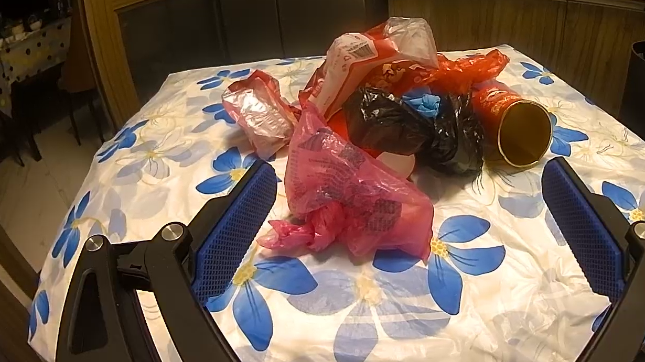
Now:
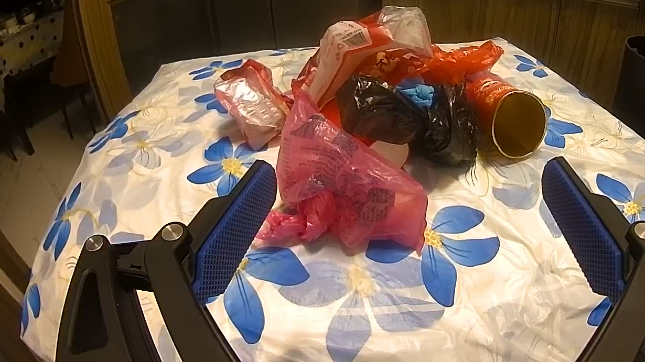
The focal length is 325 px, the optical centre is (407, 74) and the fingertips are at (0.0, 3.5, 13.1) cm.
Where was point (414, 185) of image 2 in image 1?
[420, 196]
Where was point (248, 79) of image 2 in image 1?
[255, 90]
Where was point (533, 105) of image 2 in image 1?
[539, 114]
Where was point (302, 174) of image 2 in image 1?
[310, 186]
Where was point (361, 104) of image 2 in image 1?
[367, 116]
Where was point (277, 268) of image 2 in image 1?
[286, 277]
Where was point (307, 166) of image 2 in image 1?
[315, 177]
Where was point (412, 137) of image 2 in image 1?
[419, 148]
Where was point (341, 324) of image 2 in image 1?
[348, 332]
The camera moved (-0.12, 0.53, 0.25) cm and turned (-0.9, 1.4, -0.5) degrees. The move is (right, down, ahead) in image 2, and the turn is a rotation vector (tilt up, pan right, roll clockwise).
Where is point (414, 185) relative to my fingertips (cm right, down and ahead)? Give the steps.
Match in image 1: (420, 196)
Lens distortion: small
Corrected for the turn = (420, 196) rotated by (0.9, -1.4, 0.5) degrees = (411, 190)
Shift in y = 190 − 185 = 5 px, too small to triangulate
Estimated depth ≈ 21.8 cm
Right of the camera ≈ 0.4 cm
Down from the camera ≈ 7.8 cm
Offset = (right, down, depth) − fingertips = (0.4, 7.8, 21.8) − (0.0, 3.5, 13.1) = (0.4, 4.3, 8.7) cm
Between the fingers? no
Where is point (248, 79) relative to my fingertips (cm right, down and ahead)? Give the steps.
Match in image 1: (255, 90)
Lens distortion: too large to triangulate
Estimated depth ≈ 32.1 cm
Right of the camera ≈ -17.2 cm
Down from the camera ≈ 0.6 cm
Offset = (right, down, depth) − fingertips = (-17.2, 0.6, 32.1) − (0.0, 3.5, 13.1) = (-17.2, -2.9, 19.0) cm
Between the fingers? no
